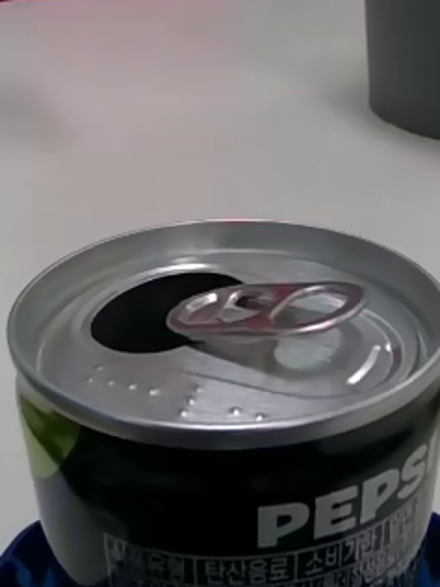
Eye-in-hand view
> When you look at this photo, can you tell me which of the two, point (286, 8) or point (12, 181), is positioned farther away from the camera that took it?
point (286, 8)
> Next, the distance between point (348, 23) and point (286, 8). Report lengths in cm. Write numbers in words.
nine centimetres
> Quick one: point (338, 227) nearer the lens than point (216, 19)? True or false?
true
